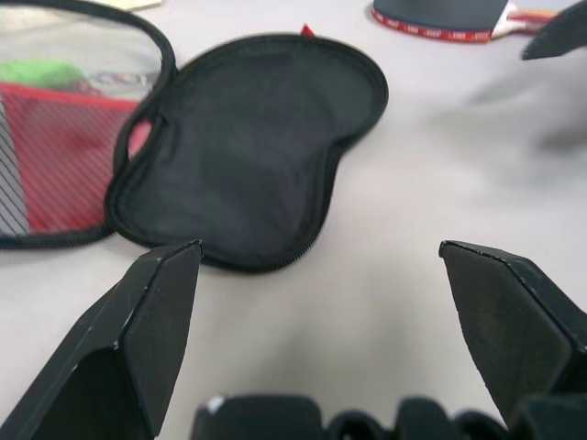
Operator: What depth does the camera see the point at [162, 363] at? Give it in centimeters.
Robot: 7.1 centimeters
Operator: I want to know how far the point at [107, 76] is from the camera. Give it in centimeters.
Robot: 28.9 centimeters
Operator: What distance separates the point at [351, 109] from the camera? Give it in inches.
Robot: 10.1 inches
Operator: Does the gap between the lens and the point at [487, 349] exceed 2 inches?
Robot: yes
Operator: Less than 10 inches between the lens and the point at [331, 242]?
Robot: yes
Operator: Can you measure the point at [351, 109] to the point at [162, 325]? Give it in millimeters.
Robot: 222 millimeters
